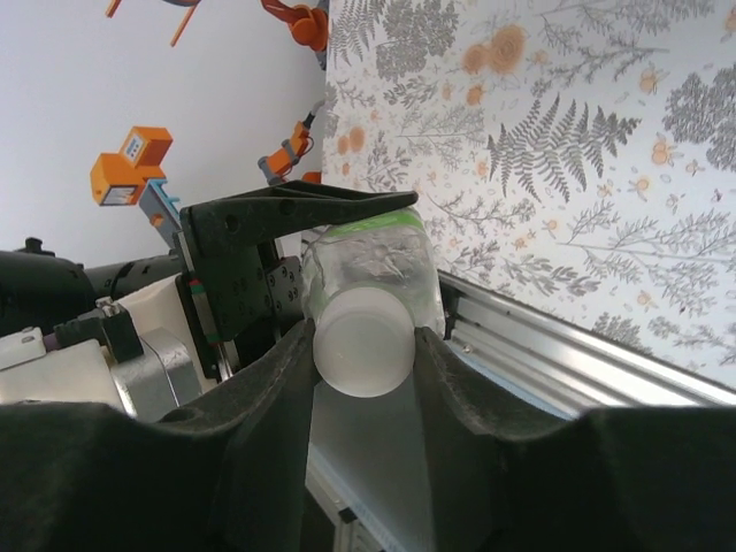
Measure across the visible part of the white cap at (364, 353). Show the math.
Physical size: about 3.4 cm
Edges: (364, 288), (364, 397)
Size in pixels = 397 - 288 = 109 px
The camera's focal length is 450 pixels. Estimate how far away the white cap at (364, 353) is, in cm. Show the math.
Depth = focal length * physical size / size in pixels = 450 * 3.4 / 109 = 14.0 cm
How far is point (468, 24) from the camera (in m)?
0.498
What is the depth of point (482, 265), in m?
0.524
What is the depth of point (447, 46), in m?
0.526
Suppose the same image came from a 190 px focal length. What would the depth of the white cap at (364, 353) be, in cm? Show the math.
Depth = focal length * physical size / size in pixels = 190 * 3.4 / 109 = 5.9 cm
